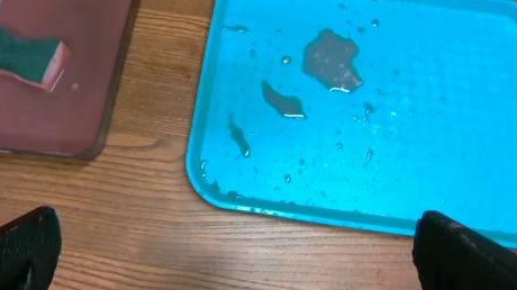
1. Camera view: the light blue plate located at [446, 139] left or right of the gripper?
Right, I think.
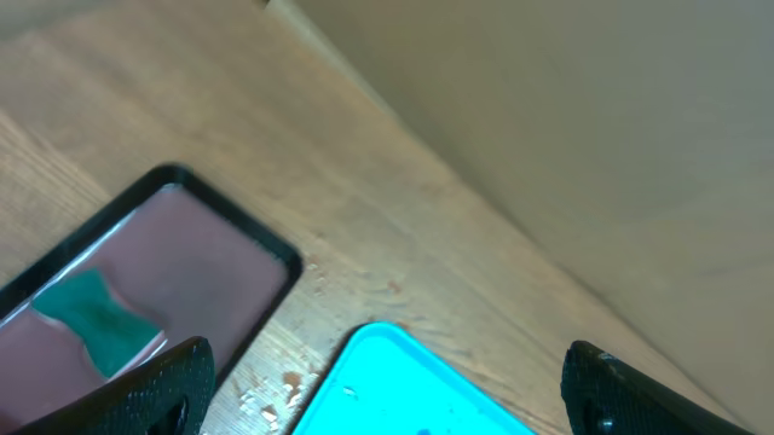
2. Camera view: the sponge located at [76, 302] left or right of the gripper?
Left, I think.
